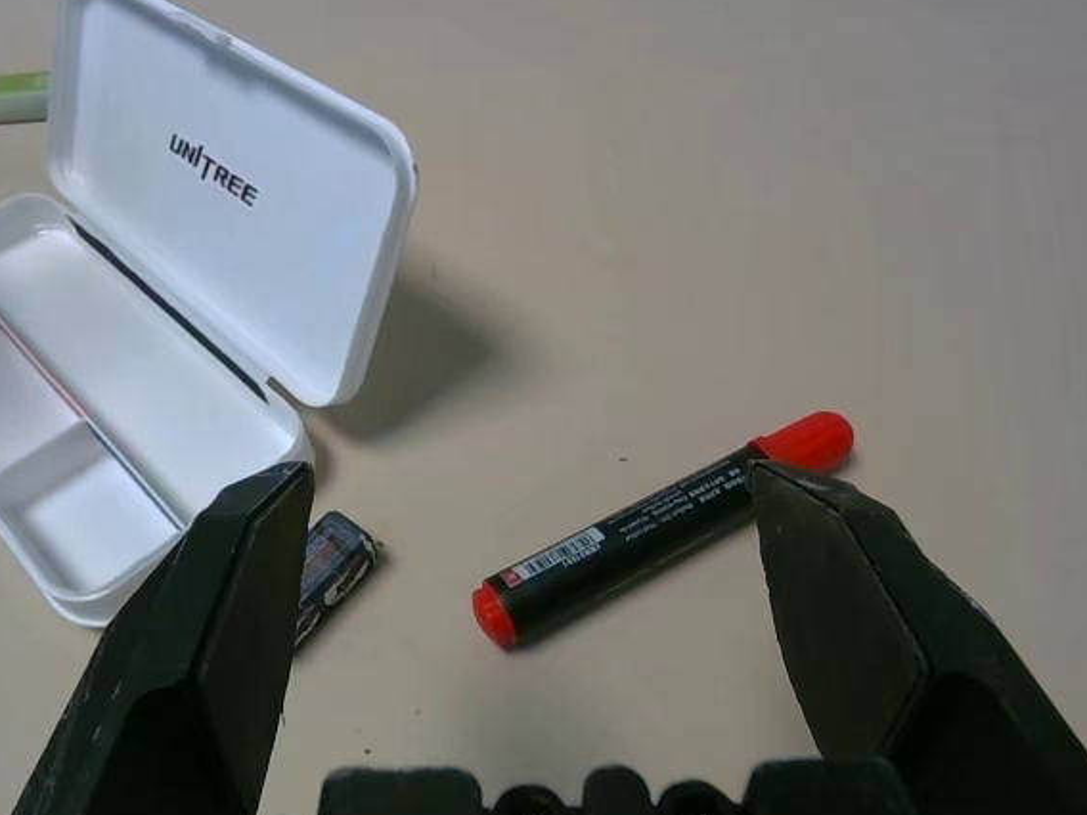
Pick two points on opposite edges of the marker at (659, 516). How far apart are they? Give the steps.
True size ≈ 1.7 cm
Edge pixels: (649, 496), (679, 553)
Apparent size = √((679 - 649)² + (553 - 496)²) = 64 px
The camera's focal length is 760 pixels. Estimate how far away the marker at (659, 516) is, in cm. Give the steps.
Distance = focal length · true size / apparent size = 760 · 1.7 / 64 = 20.2 cm
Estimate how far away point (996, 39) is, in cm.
36.9
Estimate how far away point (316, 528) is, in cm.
20.9
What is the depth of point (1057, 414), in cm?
23.1
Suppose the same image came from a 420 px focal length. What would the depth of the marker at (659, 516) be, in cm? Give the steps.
Distance = focal length · true size / apparent size = 420 · 1.7 / 64 = 11.2 cm
